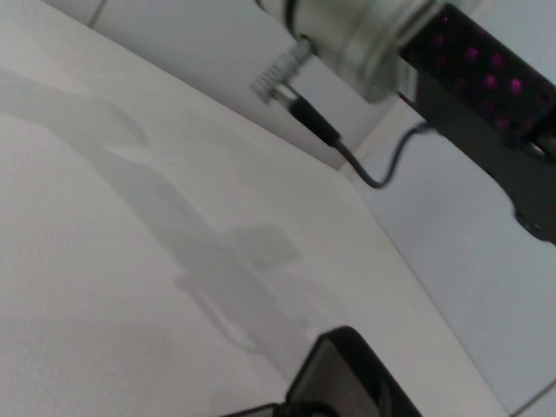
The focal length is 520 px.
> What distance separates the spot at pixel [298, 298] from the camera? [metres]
0.384 m.
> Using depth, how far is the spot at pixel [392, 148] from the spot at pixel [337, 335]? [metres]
0.468 m.
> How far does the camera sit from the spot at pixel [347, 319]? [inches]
16.2 in.
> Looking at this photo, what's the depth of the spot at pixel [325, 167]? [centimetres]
70.4 cm.
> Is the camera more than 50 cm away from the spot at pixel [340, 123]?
Yes.
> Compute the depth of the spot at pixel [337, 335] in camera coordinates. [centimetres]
23.0 cm.
